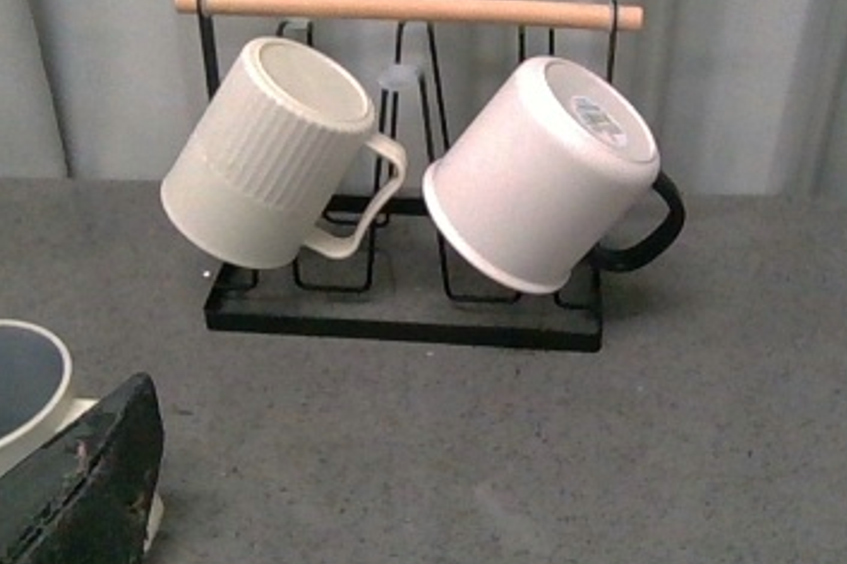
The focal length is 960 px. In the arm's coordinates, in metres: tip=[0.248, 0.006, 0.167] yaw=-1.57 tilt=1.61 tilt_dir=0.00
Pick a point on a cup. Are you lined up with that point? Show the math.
Cup: pixel (281, 130)
Where the gripper would land if it went straight down: below the picture
Gap right in the picture ≈ -0.095 m
Gap up in the picture ≈ 0.339 m
Picture right, in the arm's axes = (cos(yaw), sin(yaw)) = (cos(-1.57), sin(-1.57)) = (0.001, -1.000)
Picture up, in the arm's axes = (-sin(yaw), cos(yaw)) = (1.000, 0.001)
Move = gap right × picture right + gap up × picture up = -0.095 × (0.001, -1.000) + 0.339 × (1.000, 0.001) = (0.339, 0.095) m
Goal = tip + move = (0.248, 0.006) + (0.339, 0.095) = (0.587, 0.101) m
Distance to move = √(0.339² + 0.095²) = 0.352 m
Lined up (within 0.02 m)? 0.352 ≥ 0.02, so no
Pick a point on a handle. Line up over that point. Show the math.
Handle: pixel (325, 243)
Where the gripper would land if it went straight down: below the picture
Gap right in the picture ≈ -0.084 m
Gap up in the picture ≈ 0.368 m
Picture right, in the arm's axes = (cos(yaw), sin(yaw)) = (cos(-1.57), sin(-1.57)) = (0.001, -1.000)
Picture up, in the arm's axes = (-sin(yaw), cos(yaw)) = (1.000, 0.001)
Move = gap right × picture right + gap up × picture up = -0.084 × (0.001, -1.000) + 0.368 × (1.000, 0.001) = (0.368, 0.084) m
Goal = tip + move = (0.248, 0.006) + (0.368, 0.084) = (0.616, 0.090) m
Distance to move = √(0.368² + 0.084²) = 0.377 m
Lined up to begin with (within 0.02 m)? 0.377 ≥ 0.02, so no
